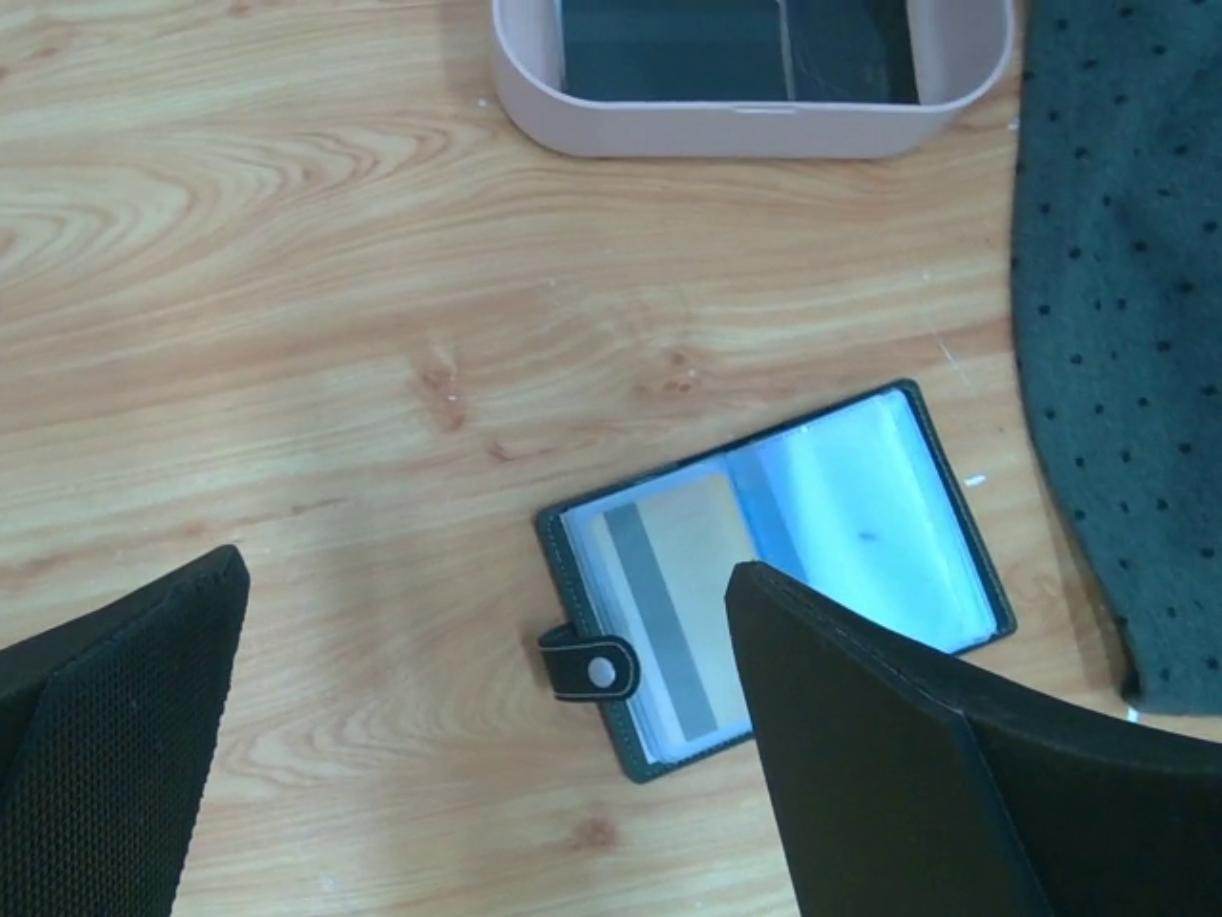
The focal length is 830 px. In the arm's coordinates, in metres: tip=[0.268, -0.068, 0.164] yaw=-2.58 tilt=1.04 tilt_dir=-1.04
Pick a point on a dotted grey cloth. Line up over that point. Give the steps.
Dotted grey cloth: pixel (1148, 234)
Spot straight below the gripper: (469, 588)
Offset right in the picture: about 0.262 m
Offset up in the picture: about 0.141 m
Picture right, in the arm's axes = (cos(yaw), sin(yaw)) = (cos(-2.58), sin(-2.58)) = (-0.846, -0.533)
Picture up, in the arm's axes = (-sin(yaw), cos(yaw)) = (0.533, -0.846)
Move = offset right * picture right + offset up * picture up = 0.262 * (-0.846, -0.533) + 0.141 * (0.533, -0.846) = (-0.146, -0.259) m
New position = tip + move = (0.268, -0.068) + (-0.146, -0.259) = (0.122, -0.327) m
Length of the move = sqrt((-0.146)^2 + (-0.259)^2) = 0.297 m
Lined up before the move (within 0.02 m)? 0.297 >= 0.02, so no
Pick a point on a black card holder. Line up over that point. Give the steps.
Black card holder: pixel (575, 644)
Spot straight below the gripper: (469, 588)
Offset right in the picture: about 0.034 m
Offset up in the picture: about -0.019 m
Picture right, in the arm's axes = (cos(yaw), sin(yaw)) = (cos(-2.58), sin(-2.58)) = (-0.846, -0.533)
Picture up, in the arm's axes = (-sin(yaw), cos(yaw)) = (0.533, -0.846)
Move = offset right * picture right + offset up * picture up = 0.034 * (-0.846, -0.533) + (-0.019) * (0.533, -0.846) = (-0.039, -0.002) m
New position = tip + move = (0.268, -0.068) + (-0.039, -0.002) = (0.229, -0.070) m
Length of the move = sqrt((-0.039)^2 + (-0.002)^2) = 0.039 m
Lined up before the move (within 0.02 m)? 0.039 >= 0.02, so no
